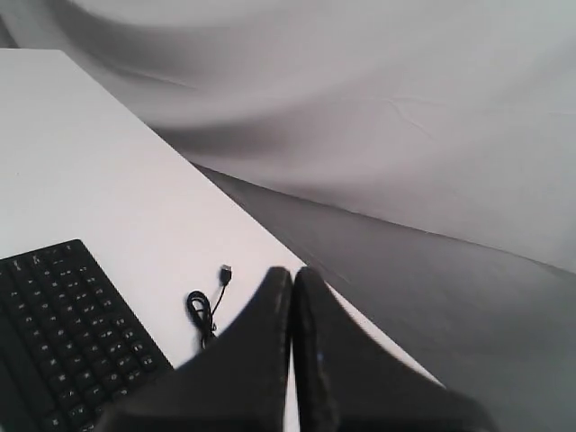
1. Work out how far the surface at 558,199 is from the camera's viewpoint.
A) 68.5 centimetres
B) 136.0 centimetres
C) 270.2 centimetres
A
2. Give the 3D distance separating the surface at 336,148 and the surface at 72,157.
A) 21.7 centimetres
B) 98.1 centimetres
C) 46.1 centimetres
C
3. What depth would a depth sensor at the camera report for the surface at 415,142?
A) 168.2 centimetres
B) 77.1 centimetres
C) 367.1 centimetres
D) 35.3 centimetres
B
